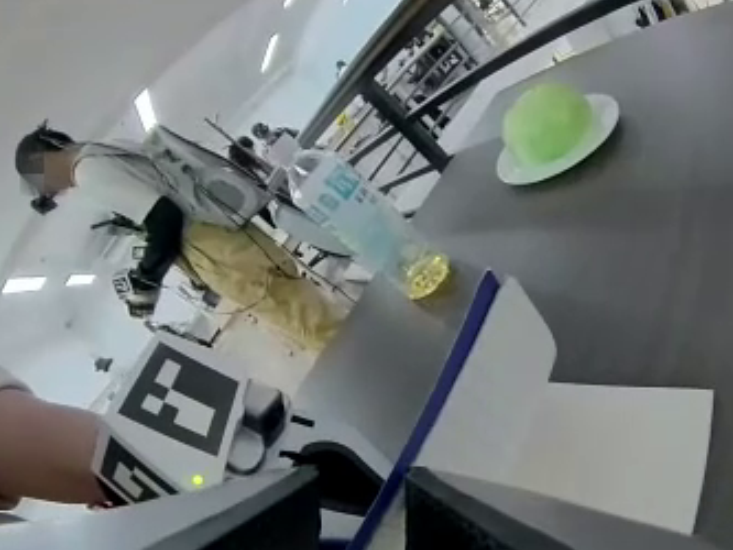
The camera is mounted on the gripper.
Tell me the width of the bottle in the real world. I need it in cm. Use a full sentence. The breadth of the bottle is about 5.7 cm.
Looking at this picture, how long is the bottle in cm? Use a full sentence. At its longest, the bottle measures roughly 19.1 cm.
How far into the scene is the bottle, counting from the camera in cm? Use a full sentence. Looking through the camera, the bottle is about 29.0 cm away.
